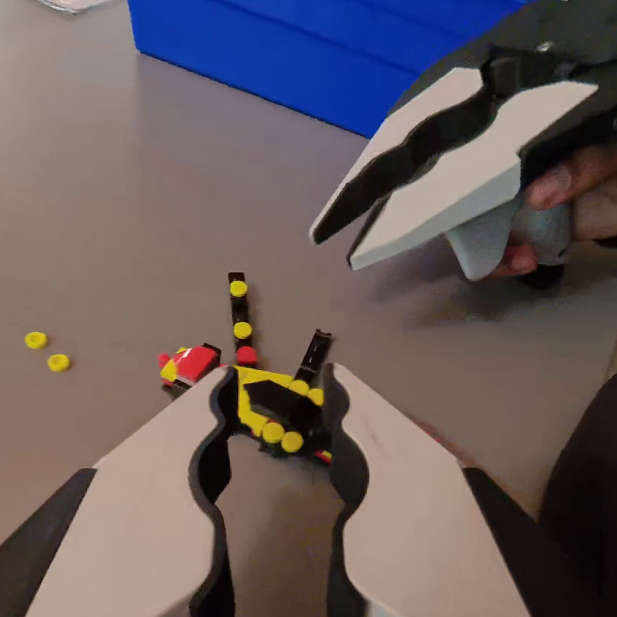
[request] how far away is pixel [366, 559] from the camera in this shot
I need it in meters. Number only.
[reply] 0.07
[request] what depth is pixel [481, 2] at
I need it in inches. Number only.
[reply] 13
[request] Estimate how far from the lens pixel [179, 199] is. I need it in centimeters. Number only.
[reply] 31
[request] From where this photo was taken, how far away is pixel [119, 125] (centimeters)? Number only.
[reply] 35
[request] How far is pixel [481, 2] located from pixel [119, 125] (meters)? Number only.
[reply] 0.22
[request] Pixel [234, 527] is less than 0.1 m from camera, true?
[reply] no
